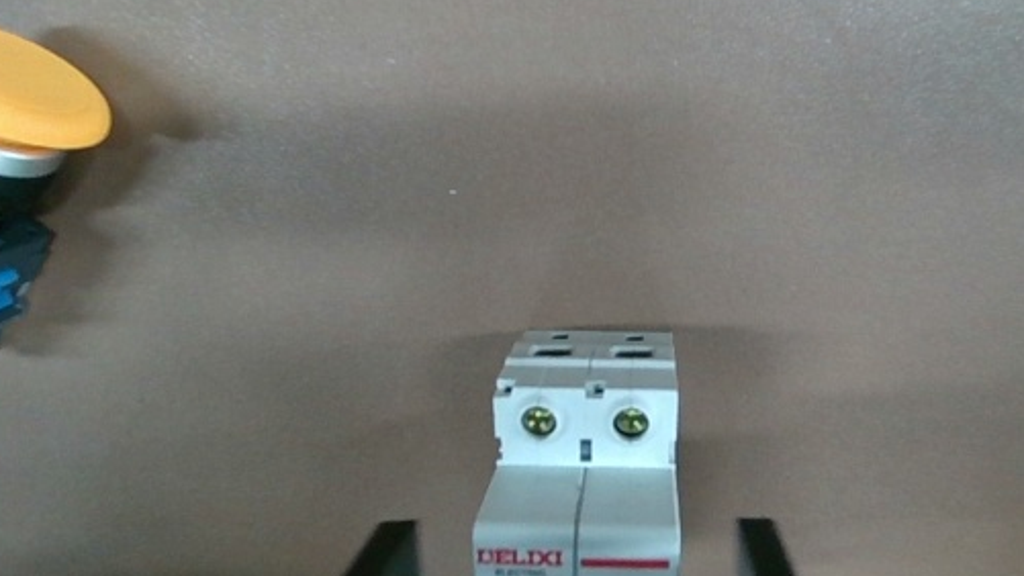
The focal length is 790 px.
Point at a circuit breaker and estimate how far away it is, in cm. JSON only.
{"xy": [575, 532], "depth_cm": 13.7}
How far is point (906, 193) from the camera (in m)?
0.18
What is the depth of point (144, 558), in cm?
21.2
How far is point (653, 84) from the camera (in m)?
0.18
